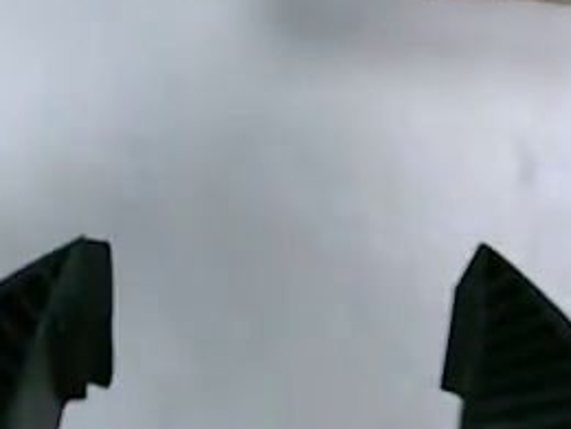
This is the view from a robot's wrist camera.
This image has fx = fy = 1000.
Next: the surface at column 168, row 375 or the surface at column 444, row 40, which is closer to the camera? Tell me briefly.
The surface at column 168, row 375, it seems.
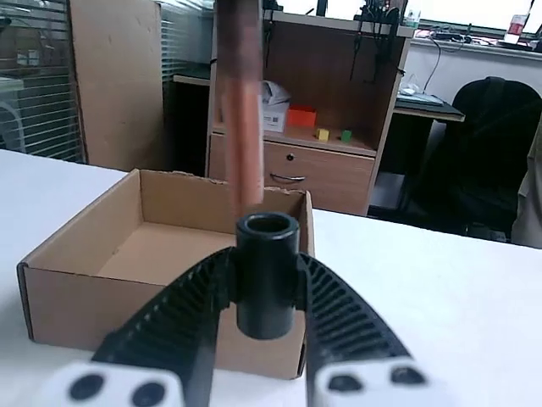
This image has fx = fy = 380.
Next: the surface at column 35, row 334 or the surface at column 327, row 36, which is closer to the camera? Tell me briefly.
The surface at column 35, row 334, it seems.
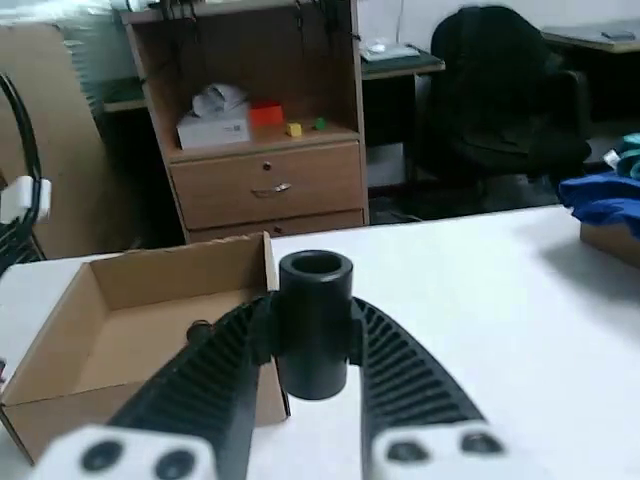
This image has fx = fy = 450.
Next: the surface at column 17, row 374 or the surface at column 329, row 131, which is closer to the camera? Tell me briefly.
The surface at column 17, row 374, it seems.
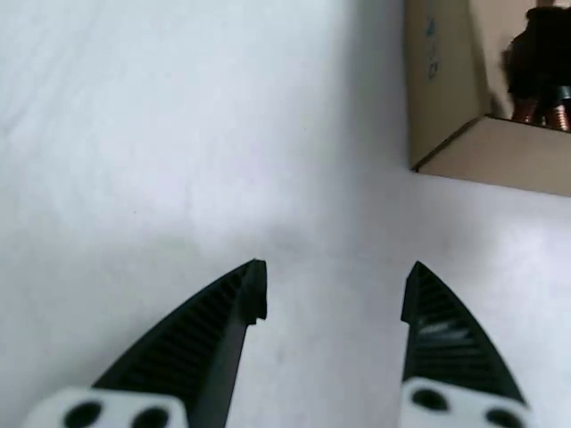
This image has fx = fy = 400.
Next: the surface at column 98, row 35 or the surface at column 341, row 24, which is closer to the camera? Tell me briefly.
The surface at column 98, row 35, it seems.
